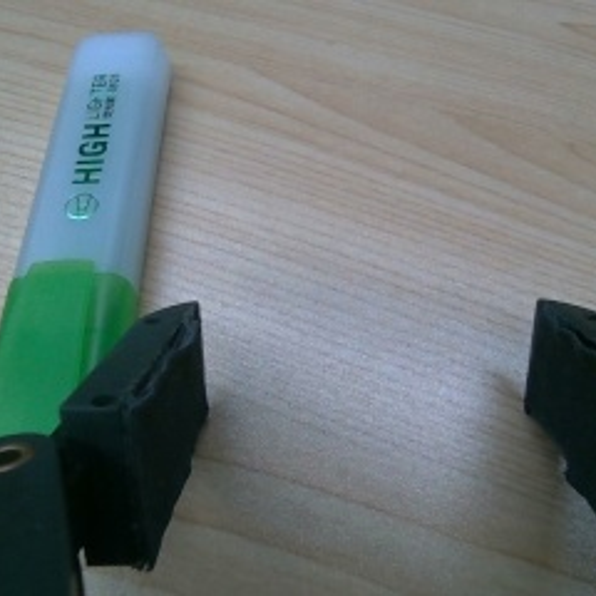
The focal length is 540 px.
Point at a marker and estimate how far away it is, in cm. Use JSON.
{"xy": [68, 316], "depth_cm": 10.0}
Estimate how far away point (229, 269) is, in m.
0.12
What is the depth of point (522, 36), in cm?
16.8
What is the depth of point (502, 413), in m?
0.11
